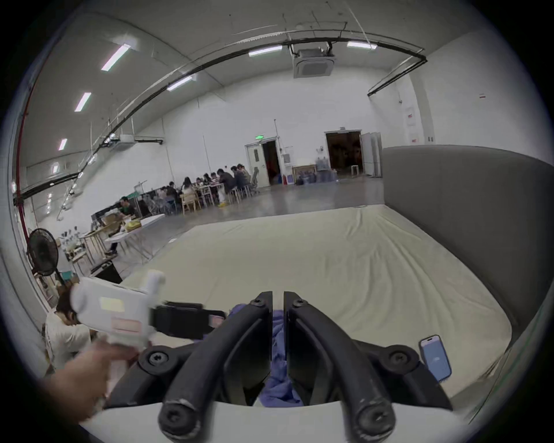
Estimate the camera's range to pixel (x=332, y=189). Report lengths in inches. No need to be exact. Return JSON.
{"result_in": 186}
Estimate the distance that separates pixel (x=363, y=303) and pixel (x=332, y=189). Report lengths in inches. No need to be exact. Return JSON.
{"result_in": 183}
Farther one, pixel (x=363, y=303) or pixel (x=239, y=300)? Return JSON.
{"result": "pixel (x=239, y=300)"}
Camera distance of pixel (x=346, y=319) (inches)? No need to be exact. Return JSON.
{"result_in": 17}
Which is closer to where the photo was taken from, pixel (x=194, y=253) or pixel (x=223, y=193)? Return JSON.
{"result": "pixel (x=194, y=253)"}
